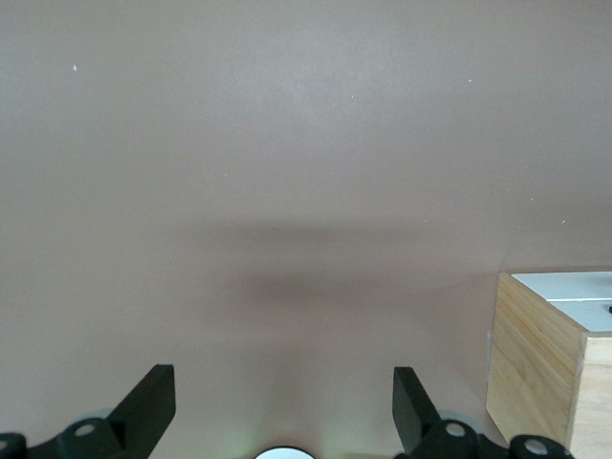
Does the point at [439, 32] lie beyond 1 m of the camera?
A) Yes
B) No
B
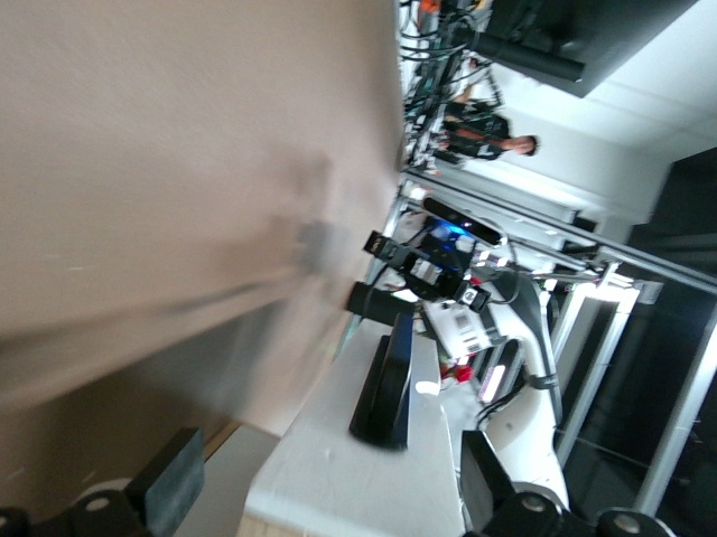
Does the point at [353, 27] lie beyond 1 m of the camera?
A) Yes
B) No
B
